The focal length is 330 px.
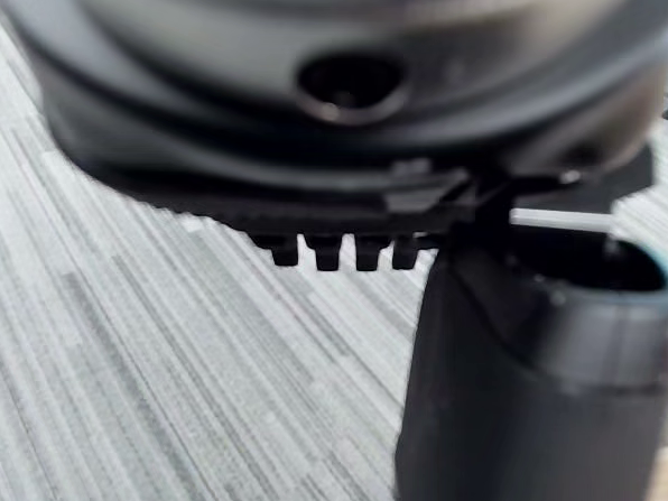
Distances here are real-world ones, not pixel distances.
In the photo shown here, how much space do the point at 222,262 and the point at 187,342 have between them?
16.0 cm

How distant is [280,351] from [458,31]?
21.39 inches

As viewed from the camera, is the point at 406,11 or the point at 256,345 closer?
the point at 406,11

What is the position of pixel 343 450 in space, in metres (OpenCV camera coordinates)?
(0.014, 0.292, 0.467)

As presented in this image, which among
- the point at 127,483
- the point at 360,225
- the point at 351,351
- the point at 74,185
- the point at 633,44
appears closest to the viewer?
the point at 633,44

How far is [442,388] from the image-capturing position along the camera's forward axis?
5.4 cm

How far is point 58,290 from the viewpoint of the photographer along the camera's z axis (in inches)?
20.24

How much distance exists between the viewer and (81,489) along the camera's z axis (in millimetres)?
376

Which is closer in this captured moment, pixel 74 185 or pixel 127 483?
pixel 127 483

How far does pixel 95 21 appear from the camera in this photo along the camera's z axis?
0.169ft

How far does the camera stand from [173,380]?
47.2 centimetres

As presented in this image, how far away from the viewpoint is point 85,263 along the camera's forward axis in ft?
1.807

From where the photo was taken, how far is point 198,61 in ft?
0.143

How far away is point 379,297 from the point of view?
660 mm

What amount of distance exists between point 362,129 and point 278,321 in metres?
0.553

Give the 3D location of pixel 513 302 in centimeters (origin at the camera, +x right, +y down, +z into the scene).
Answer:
(2.5, 0.7, 4.5)

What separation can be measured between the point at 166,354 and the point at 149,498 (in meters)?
0.178

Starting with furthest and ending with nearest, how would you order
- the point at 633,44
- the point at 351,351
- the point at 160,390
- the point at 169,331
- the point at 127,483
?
the point at 351,351
the point at 169,331
the point at 160,390
the point at 127,483
the point at 633,44

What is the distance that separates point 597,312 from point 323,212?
0.039 metres

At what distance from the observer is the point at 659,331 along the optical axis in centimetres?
3.8

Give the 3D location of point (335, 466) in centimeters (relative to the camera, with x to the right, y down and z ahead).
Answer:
(0.2, 30.6, 45.1)

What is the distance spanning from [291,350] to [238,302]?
0.414 ft

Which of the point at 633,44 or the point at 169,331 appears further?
the point at 169,331
